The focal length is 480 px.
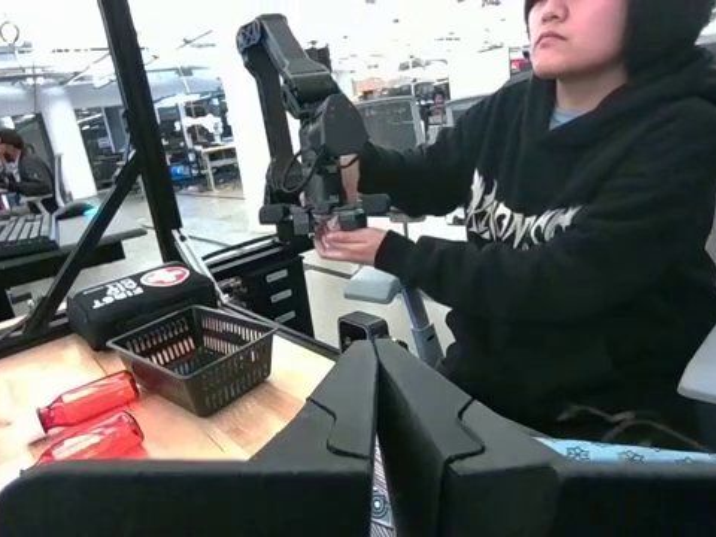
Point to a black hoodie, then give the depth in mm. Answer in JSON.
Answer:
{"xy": [566, 225], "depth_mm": 543}

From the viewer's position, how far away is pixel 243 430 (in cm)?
41.0

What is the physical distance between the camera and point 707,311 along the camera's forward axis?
1.802 ft

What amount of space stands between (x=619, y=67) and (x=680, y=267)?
0.22m

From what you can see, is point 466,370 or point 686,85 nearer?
point 686,85

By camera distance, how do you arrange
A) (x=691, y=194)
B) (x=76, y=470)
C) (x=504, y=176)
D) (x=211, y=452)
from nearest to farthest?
(x=76, y=470), (x=211, y=452), (x=691, y=194), (x=504, y=176)

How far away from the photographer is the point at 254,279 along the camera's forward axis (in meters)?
0.90

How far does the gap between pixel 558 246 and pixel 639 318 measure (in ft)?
0.38

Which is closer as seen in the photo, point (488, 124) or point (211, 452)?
point (211, 452)

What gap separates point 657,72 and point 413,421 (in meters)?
0.58

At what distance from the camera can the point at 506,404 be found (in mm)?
610

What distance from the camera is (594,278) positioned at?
1.671 feet

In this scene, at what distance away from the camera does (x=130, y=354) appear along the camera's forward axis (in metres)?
0.48

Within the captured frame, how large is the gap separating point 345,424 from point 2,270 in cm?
110.8

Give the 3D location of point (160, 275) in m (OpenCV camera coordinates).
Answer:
(-0.292, 0.010, 0.696)

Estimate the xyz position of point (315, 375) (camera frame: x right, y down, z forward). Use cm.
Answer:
(-4.4, 10.8, 48.8)

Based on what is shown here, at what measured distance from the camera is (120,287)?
65.7cm

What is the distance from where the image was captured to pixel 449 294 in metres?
0.58
